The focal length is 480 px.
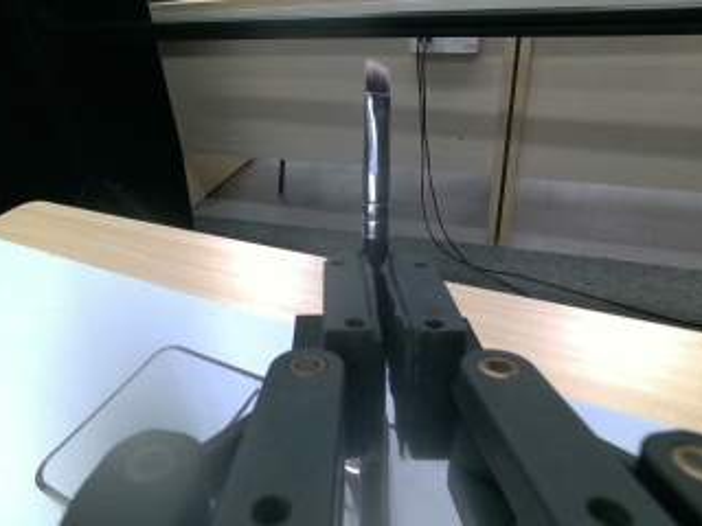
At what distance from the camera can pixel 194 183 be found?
6.021 ft

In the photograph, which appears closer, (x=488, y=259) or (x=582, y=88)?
(x=582, y=88)

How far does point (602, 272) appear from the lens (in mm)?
1421

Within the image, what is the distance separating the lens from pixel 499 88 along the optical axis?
121.6cm

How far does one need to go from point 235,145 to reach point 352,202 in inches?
18.80

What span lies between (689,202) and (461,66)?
3.186ft

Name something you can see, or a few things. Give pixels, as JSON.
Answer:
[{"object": "thin makeup brush", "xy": [376, 154]}]

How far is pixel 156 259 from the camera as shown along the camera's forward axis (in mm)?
447

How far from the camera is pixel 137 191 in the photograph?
132.4cm

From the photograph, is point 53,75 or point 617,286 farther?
point 617,286

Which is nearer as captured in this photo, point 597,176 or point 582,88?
point 582,88

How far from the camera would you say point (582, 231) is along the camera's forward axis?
1535 mm

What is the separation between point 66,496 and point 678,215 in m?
1.827

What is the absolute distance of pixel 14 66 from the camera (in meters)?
1.058

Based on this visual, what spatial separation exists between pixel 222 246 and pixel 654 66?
3.606ft

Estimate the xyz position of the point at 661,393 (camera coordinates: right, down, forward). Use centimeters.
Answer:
(18.5, 7.8, 28.9)

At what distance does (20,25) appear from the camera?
1055 mm

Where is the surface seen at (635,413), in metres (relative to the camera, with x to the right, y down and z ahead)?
(0.165, 0.087, 0.281)
